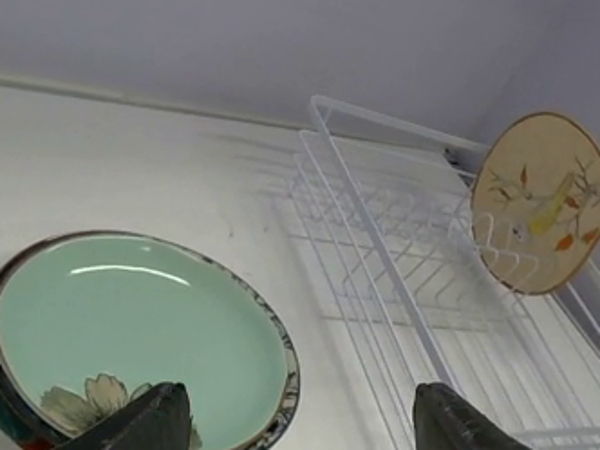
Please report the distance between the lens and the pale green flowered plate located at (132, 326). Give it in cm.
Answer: about 50.2 centimeters
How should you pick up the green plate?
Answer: Grip its rim gently but securely
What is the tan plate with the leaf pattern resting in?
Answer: The white wire rack
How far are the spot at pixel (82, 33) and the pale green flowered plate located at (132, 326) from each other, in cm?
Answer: about 37.5 centimeters
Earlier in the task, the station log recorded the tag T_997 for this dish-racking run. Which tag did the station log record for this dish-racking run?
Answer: The station log recorded the tag T_997.
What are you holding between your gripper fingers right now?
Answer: Nothing
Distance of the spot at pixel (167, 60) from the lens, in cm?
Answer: about 81.3 centimeters
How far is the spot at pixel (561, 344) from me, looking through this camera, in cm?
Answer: about 82.8 centimeters
